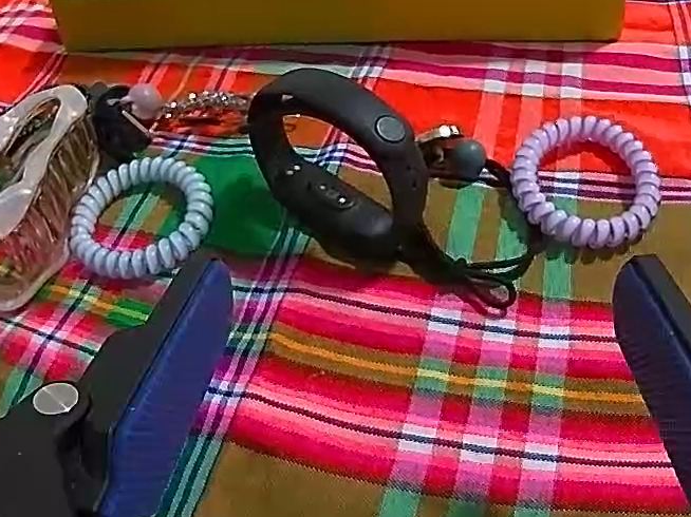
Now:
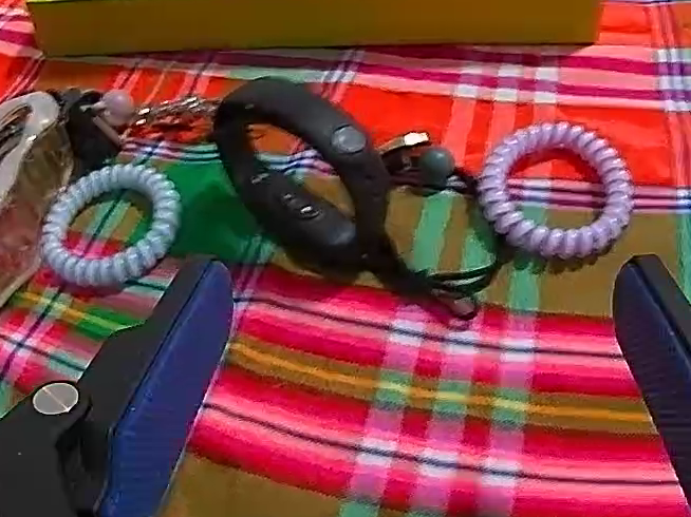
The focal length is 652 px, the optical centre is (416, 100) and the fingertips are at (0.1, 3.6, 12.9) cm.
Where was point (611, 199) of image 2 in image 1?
[640, 191]
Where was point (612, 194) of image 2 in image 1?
[641, 186]
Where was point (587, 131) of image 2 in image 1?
[615, 124]
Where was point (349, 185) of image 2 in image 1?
[387, 175]
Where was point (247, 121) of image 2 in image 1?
[282, 113]
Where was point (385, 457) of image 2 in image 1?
[425, 443]
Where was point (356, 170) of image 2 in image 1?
[396, 160]
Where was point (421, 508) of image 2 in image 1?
[462, 493]
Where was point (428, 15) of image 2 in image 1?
[453, 11]
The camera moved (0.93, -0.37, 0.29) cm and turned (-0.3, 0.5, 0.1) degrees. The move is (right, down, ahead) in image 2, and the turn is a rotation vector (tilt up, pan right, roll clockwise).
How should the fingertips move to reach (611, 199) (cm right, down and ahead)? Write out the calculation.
Match in image 1: (640, 191)
Lens distortion: too large to triangulate
Estimated depth ~ 20.3 cm
Right of the camera ~ 6.3 cm
Down from the camera ~ 3.2 cm
From the fingertips = (right, down, depth) - fingertips = (6.3, 3.2, 20.3) - (0.1, 3.6, 12.9) = (6.2, -0.4, 7.4) cm
Would the fingertips close on that exact spot? no
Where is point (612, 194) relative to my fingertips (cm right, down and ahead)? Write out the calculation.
Match in image 1: (641, 186)
Lens distortion: too large to triangulate
Estimated depth ~ 20.4 cm
Right of the camera ~ 6.4 cm
Down from the camera ~ 3.1 cm
From the fingertips = (right, down, depth) - fingertips = (6.4, 3.1, 20.4) - (0.1, 3.6, 12.9) = (6.3, -0.5, 7.5) cm
Would the fingertips close on that exact spot? no
